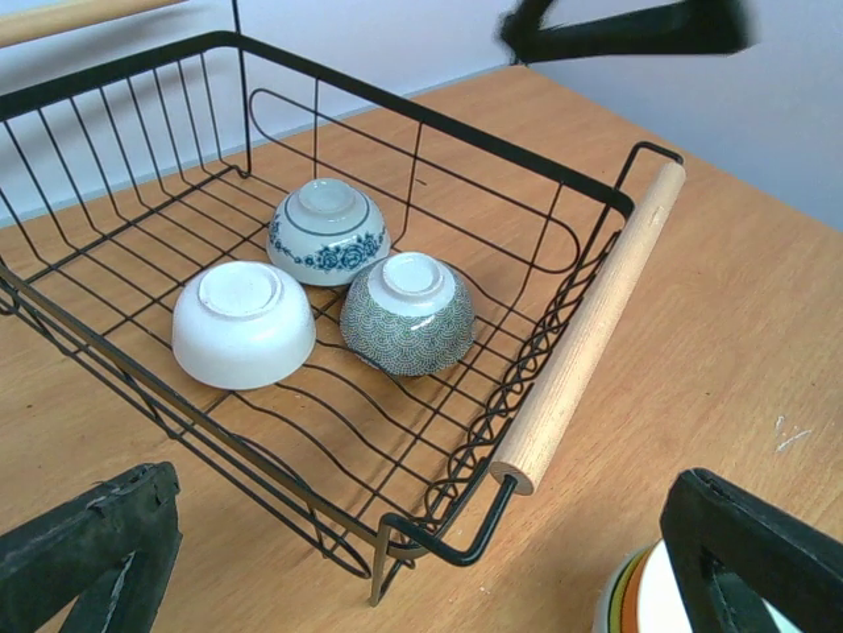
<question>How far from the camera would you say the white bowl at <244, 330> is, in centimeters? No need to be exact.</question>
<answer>Approx. 37 cm.</answer>
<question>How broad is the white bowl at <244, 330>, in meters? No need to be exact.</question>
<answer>Approx. 0.10 m.</answer>
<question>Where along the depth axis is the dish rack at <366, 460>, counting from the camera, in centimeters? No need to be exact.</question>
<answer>Approx. 38 cm.</answer>
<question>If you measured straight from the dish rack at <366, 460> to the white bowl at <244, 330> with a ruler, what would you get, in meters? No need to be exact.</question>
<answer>Approx. 0.13 m.</answer>
